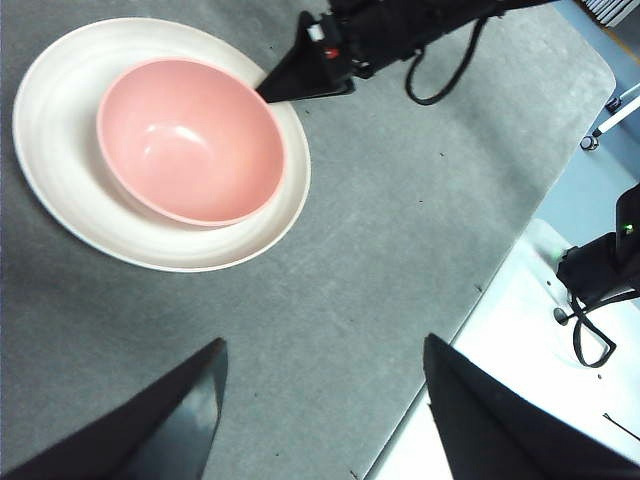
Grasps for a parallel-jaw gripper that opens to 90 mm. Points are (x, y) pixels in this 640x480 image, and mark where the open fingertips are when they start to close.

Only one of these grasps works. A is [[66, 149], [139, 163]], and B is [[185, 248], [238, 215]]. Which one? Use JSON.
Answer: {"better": "A", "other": "finger_hits_object"}

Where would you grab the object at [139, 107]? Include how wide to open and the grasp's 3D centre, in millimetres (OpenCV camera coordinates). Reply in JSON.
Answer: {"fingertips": [[210, 246], [213, 191]], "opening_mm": 47, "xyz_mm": [-89, -17, 352]}

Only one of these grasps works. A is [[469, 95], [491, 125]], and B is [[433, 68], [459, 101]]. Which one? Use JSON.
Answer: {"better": "B", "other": "misses"}

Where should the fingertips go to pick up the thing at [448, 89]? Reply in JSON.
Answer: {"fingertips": [[438, 76], [452, 94]]}

